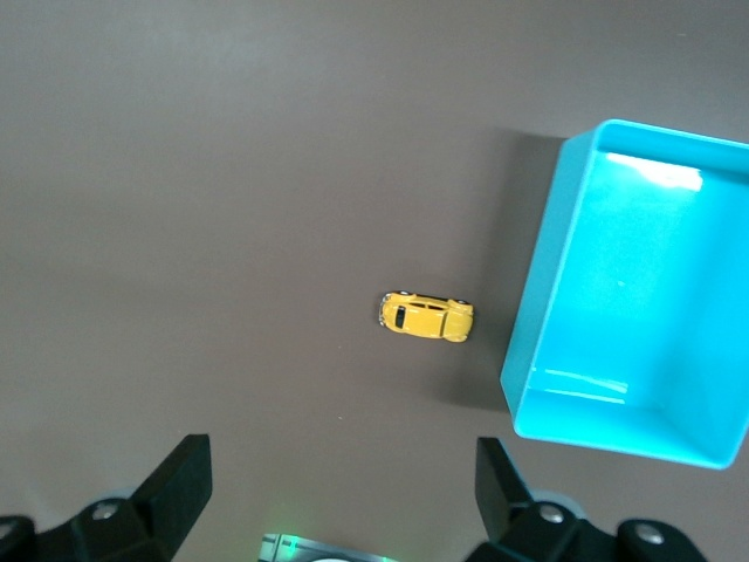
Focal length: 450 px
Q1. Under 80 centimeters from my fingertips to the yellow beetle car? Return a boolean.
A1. True

